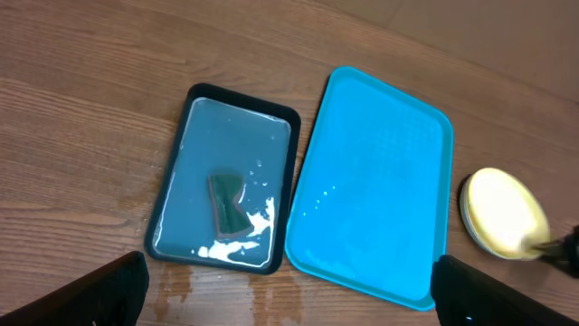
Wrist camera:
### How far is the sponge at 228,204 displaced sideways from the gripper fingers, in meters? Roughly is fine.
left 0.10 m

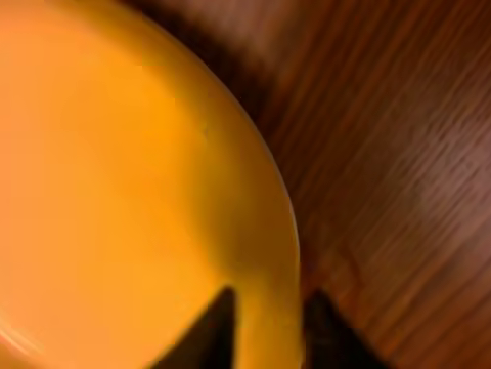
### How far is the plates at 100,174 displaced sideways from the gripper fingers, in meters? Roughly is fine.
left 0.06 m

